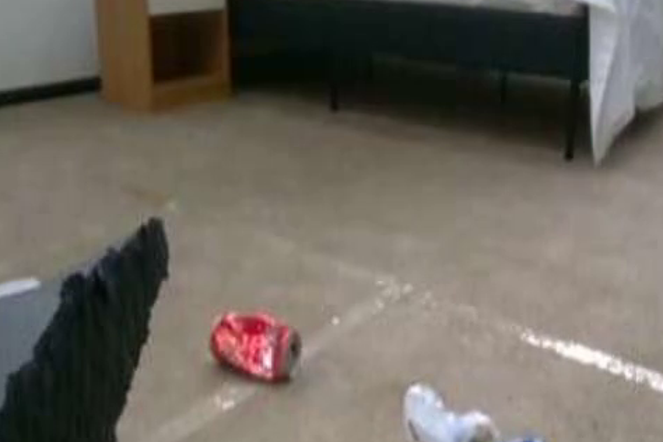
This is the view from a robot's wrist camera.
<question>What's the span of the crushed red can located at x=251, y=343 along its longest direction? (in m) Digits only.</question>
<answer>0.140</answer>
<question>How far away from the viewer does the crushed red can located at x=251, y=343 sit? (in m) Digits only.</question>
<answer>1.035</answer>
